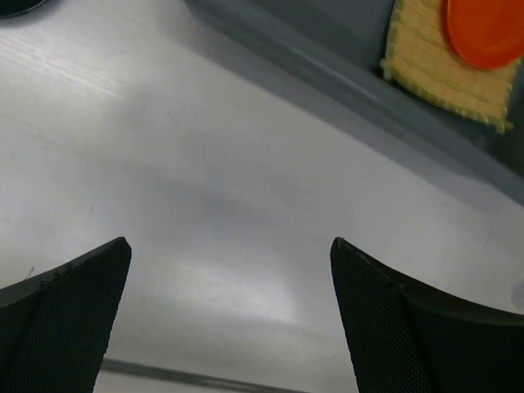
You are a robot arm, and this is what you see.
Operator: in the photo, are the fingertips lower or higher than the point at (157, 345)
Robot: Higher.
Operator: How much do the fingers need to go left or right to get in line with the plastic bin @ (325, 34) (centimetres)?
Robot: Right: 9.4cm.
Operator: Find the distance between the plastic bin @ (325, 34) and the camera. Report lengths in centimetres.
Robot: About 37.4cm.
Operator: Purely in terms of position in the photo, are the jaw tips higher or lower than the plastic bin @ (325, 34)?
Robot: Lower.
